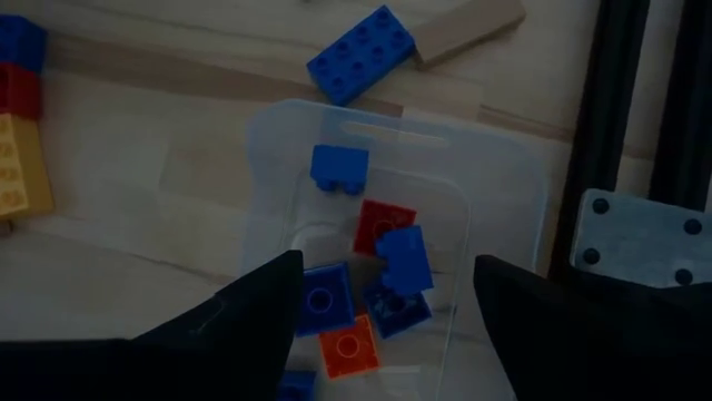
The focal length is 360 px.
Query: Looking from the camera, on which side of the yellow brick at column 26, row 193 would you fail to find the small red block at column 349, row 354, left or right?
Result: Left.
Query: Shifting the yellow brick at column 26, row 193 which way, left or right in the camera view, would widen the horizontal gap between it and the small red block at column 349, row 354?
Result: Left.
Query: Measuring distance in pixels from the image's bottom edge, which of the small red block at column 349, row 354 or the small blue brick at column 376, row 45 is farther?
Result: The small blue brick.
